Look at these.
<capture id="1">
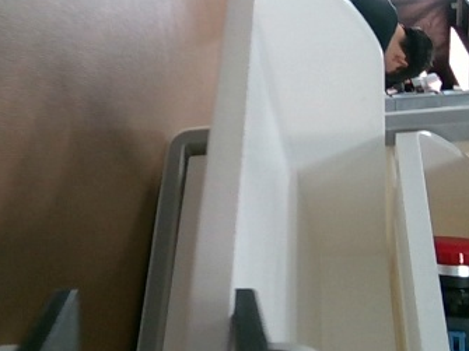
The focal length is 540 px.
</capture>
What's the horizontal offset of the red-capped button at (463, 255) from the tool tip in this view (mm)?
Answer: 155 to the right
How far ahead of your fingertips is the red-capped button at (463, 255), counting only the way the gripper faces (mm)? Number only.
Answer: 120
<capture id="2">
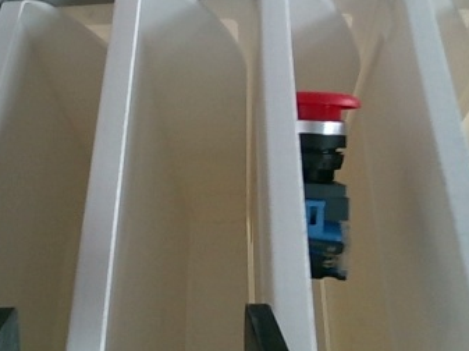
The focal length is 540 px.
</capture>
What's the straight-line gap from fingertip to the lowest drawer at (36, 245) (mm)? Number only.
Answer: 135
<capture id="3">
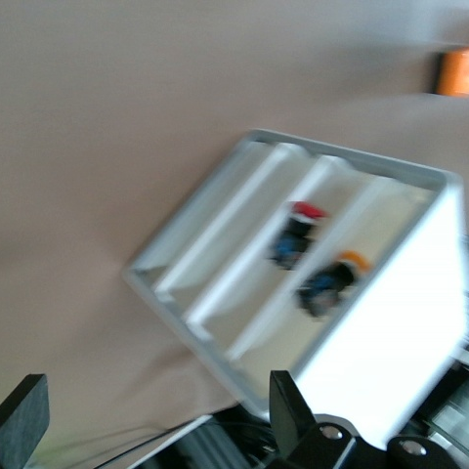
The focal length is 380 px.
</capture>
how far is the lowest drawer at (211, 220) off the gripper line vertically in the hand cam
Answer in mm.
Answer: 58 up
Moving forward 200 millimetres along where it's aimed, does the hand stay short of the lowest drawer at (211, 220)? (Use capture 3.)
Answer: yes
